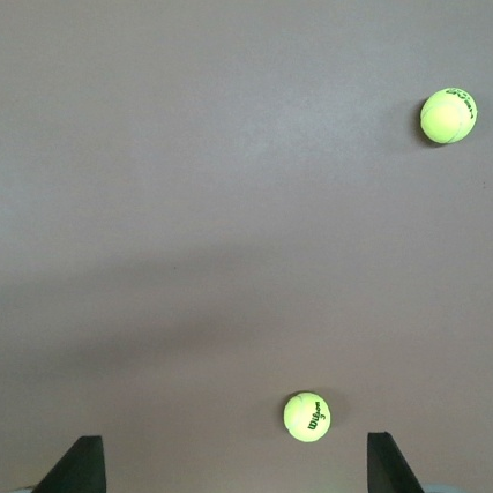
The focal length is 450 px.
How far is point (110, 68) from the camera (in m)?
0.572
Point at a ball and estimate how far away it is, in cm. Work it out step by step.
Location: (449, 113)
Endpoints: (430, 97), (467, 134)
Span in pixels = sqrt((467 - 430)^2 + (134 - 97)^2) = 52 px
True span: about 6.6 cm
Depth = focal length * true span / span in pixels = 450 * 6.6 / 52 = 57.1 cm
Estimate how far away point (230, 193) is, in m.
0.612
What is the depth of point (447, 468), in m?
0.719
